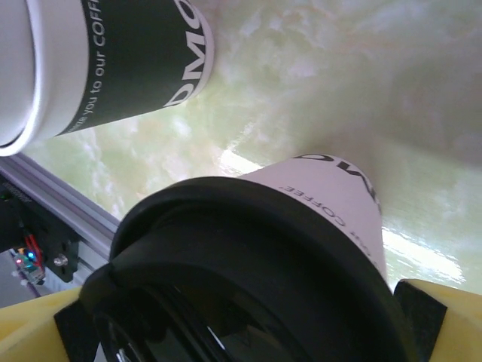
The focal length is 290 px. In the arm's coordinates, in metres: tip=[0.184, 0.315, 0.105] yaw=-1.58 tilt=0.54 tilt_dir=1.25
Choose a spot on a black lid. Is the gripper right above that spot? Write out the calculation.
Black lid: pixel (248, 264)
Going straight down, the gripper lands at: (326, 204)
Error right in the image ~ 0.016 m (as if seen from straight overhead; perspective puts the point's pixel left of the landing spot)
Error up in the image ~ 0.031 m (as if seen from straight overhead; perspective puts the point's pixel below the landing spot)
Image right, in the arm's axes = (cos(yaw), sin(yaw)) = (cos(-1.58), sin(-1.58)) = (-0.009, -1.000)
Image up, in the arm's axes = (-sin(yaw), cos(yaw)) = (1.000, -0.009)
Move = error right * image right + error up * image up = 0.016 * (-0.009, -1.000) + 0.031 * (1.000, -0.009) = (0.031, -0.016) m
Goal = tip + move = (0.184, 0.315) + (0.031, -0.016) = (0.215, 0.299) m
Length of the move = sqrt(0.031**2 + (-0.016)**2) = 0.035 m
Lined up (within 0.02 m)? 0.035 >= 0.02, so no
